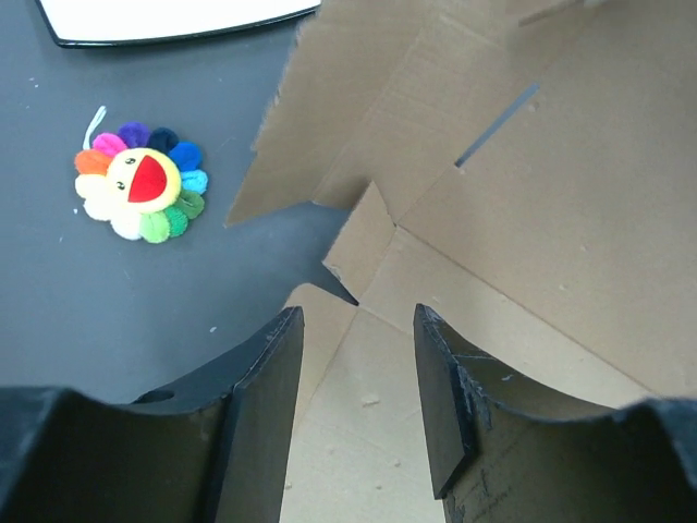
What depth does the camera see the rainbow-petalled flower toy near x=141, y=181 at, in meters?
The camera is 0.244 meters from the rainbow-petalled flower toy near x=141, y=181.
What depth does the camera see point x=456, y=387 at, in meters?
The camera is 0.084 meters from point x=456, y=387.
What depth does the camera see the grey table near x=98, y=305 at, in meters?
The camera is 0.241 meters from the grey table near x=98, y=305.
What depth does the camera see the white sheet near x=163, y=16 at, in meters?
The camera is 0.272 meters from the white sheet near x=163, y=16.
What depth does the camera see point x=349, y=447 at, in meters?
The camera is 0.261 meters from point x=349, y=447.
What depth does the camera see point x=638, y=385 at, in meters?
The camera is 0.306 meters from point x=638, y=385.
